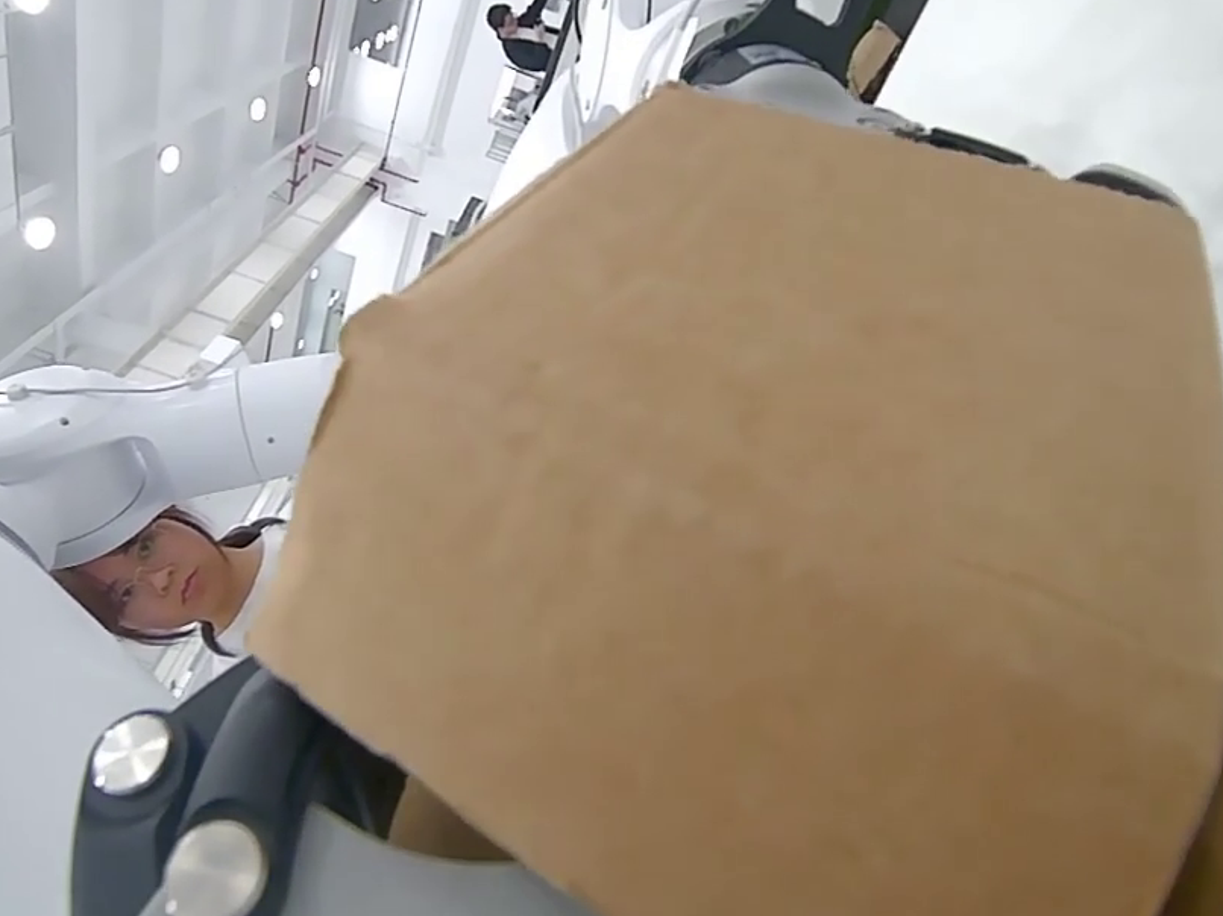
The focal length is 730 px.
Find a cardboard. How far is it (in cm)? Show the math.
Position in the image: (767, 530)
Opposite edges: (398, 296), (1216, 768)
Span in the image = sqrt((1216 - 398)^2 + (768 - 296)^2) = 944 px
True span: about 7.5 cm
Distance from the camera = focal length * true span / span in the image = 730 * 7.5 / 944 = 5.8 cm
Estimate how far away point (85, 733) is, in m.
0.348
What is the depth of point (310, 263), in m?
6.253
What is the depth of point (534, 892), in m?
0.056
